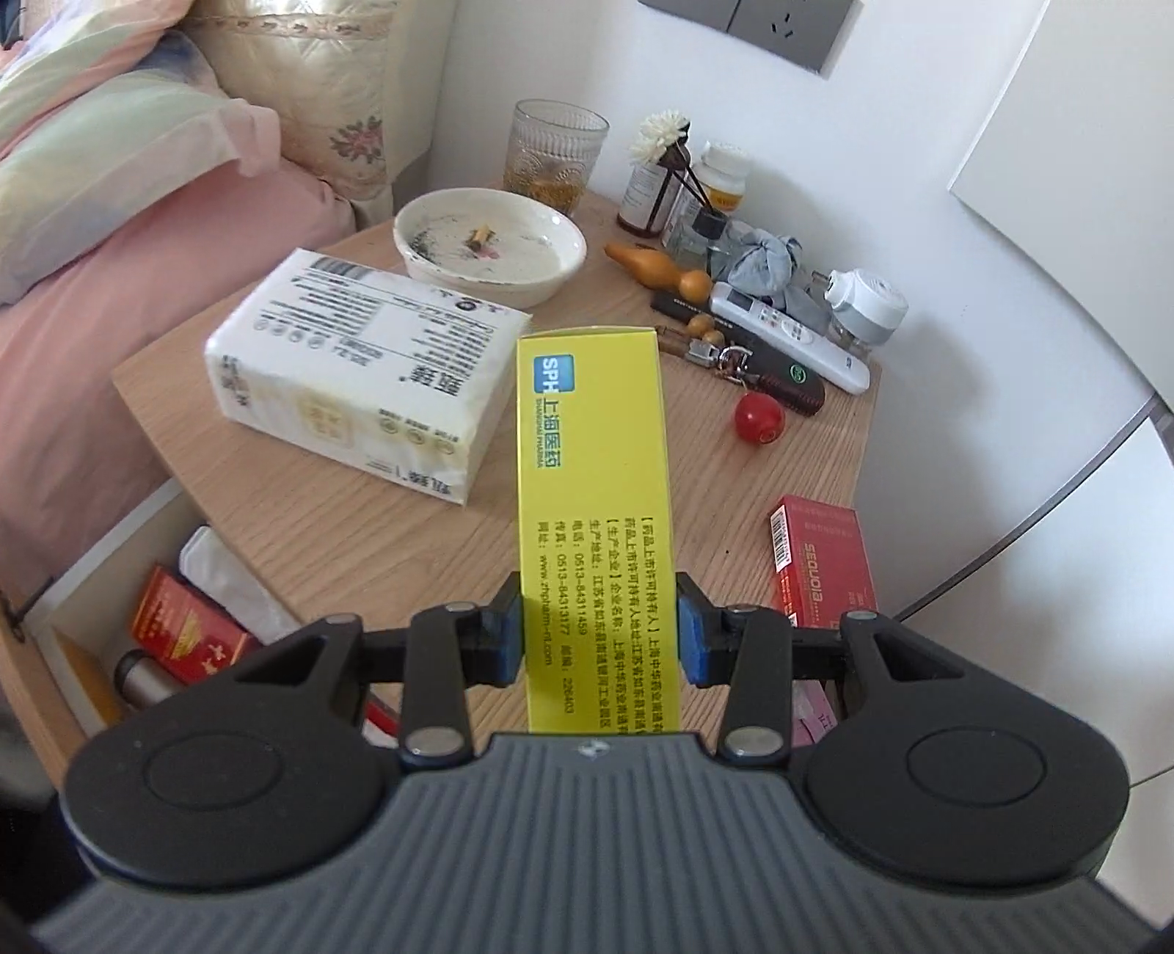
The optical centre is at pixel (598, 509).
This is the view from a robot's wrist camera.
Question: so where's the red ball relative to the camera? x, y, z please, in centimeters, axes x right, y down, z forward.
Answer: (9.6, -2.3, 31.8)

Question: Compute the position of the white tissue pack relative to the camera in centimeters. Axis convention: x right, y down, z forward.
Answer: (-8.6, -3.3, 20.6)

